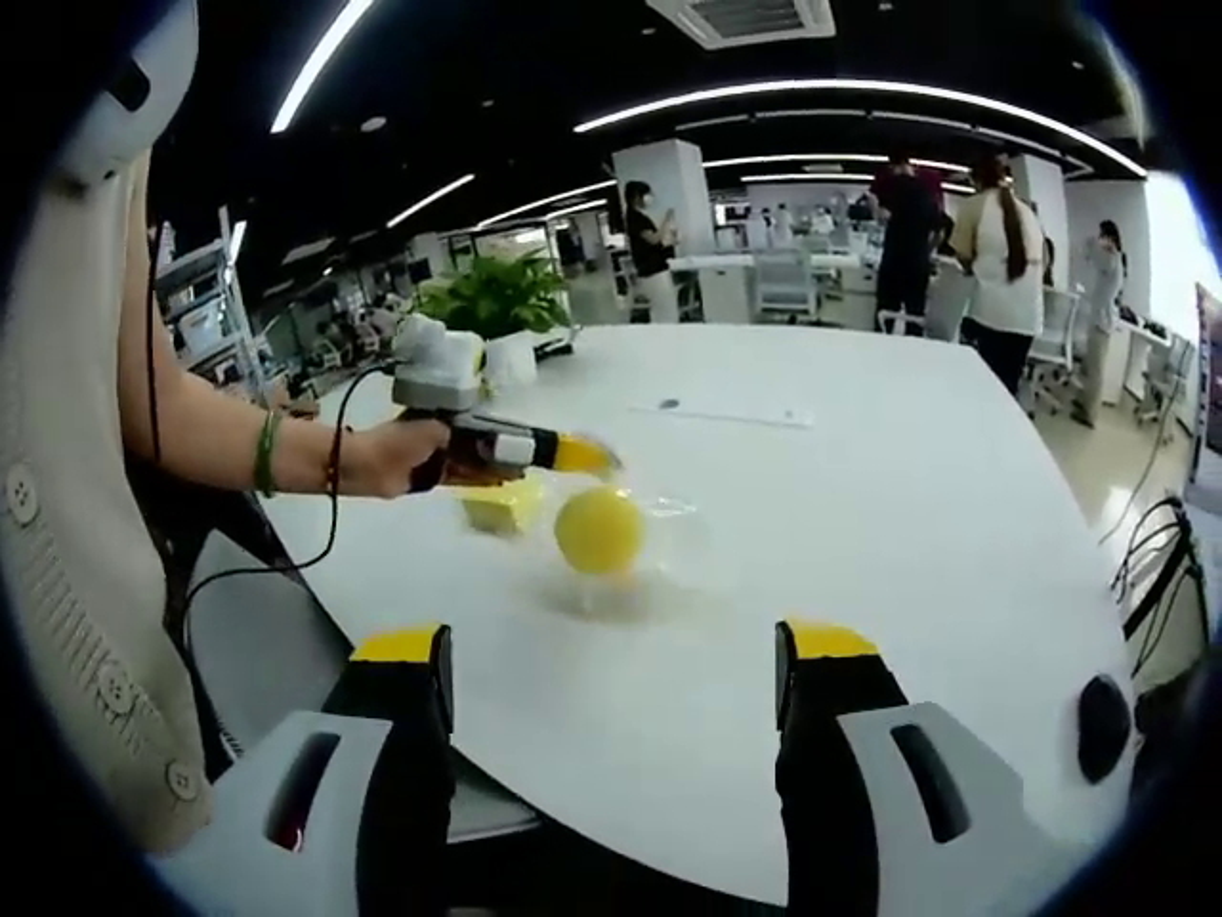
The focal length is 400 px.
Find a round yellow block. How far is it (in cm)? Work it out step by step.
Pixel: (600, 524)
Edges: (554, 530), (644, 530)
Size in the image = 644 - 554 = 90 px
Physical size: about 7.6 cm
Distance from the camera = focal length * physical size / size in the image = 400 * 7.6 / 90 = 33.8 cm
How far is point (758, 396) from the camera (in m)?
0.670
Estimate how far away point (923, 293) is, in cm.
200.0
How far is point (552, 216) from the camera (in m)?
4.916
